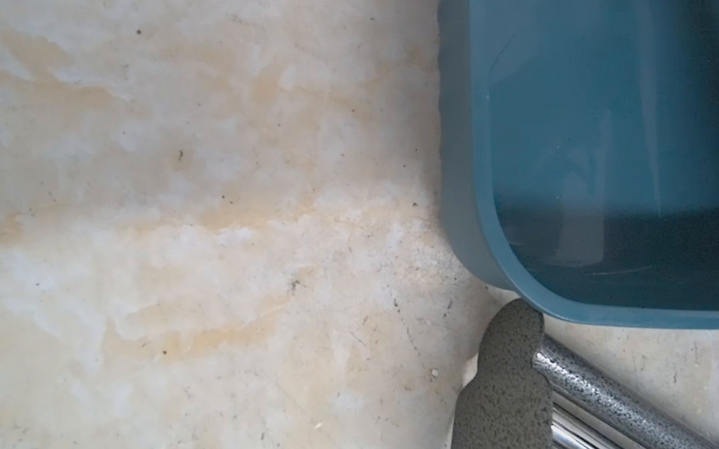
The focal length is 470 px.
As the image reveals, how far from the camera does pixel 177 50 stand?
21.7cm

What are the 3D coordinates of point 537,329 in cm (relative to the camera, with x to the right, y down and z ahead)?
(8.0, 4.4, 21.2)

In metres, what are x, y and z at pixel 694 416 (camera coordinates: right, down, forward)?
(0.199, 0.107, 0.281)

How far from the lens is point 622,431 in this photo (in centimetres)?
23.8

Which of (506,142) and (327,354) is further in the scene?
(506,142)

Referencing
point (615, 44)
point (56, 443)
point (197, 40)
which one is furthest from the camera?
point (615, 44)

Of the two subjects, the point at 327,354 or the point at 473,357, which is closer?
the point at 327,354

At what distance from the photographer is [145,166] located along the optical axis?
0.209 meters

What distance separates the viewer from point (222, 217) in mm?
216

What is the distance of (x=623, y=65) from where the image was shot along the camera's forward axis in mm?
283

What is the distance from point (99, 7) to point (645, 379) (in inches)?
13.21

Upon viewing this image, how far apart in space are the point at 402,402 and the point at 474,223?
0.327ft

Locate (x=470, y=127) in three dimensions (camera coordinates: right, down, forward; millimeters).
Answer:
(42, -34, 178)

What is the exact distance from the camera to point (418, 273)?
9.47 inches

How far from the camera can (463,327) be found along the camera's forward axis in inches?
9.65

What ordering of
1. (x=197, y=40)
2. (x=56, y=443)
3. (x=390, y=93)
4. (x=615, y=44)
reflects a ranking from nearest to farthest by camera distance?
1. (x=56, y=443)
2. (x=197, y=40)
3. (x=390, y=93)
4. (x=615, y=44)

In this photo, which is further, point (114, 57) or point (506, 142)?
point (506, 142)

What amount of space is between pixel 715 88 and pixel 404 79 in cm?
20.6

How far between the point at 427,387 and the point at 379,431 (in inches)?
1.23

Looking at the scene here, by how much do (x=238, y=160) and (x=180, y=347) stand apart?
0.083 m

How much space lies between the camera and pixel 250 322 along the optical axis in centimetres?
21.6

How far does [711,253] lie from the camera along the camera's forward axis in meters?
0.285

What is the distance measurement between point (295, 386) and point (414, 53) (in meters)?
0.169
